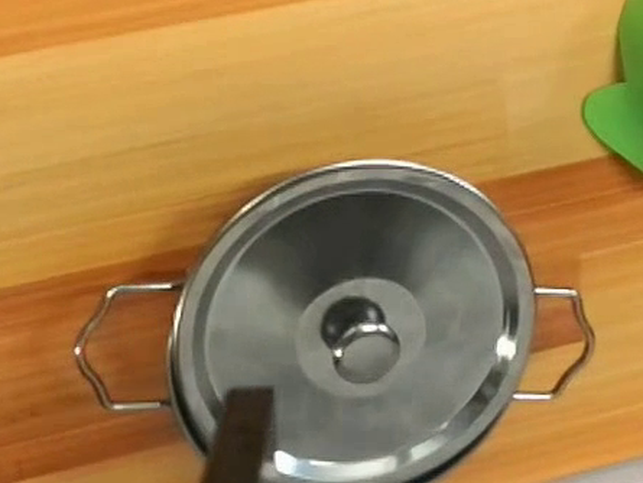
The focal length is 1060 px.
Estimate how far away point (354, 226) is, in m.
0.297
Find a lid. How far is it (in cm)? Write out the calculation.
Pixel: (360, 305)
Edges: (224, 228), (484, 431)
Size in the image = sqrt((484 - 224)**2 + (431 - 228)**2) = 330 px
Actual size ~ 9.6 cm
Depth = focal length * actual size / size in the image = 1060 * 9.6 / 330 = 30.8 cm
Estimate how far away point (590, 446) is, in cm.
36.0
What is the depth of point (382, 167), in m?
0.284
